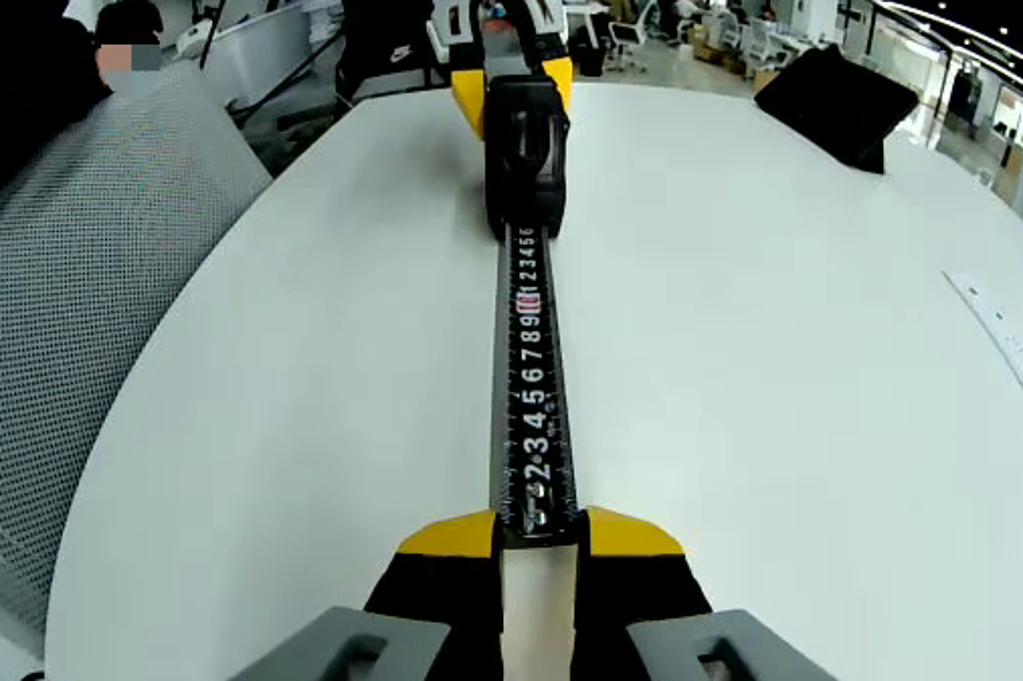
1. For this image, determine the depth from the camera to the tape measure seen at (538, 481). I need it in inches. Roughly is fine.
Roughly 5 in.
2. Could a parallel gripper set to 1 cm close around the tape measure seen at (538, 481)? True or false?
false
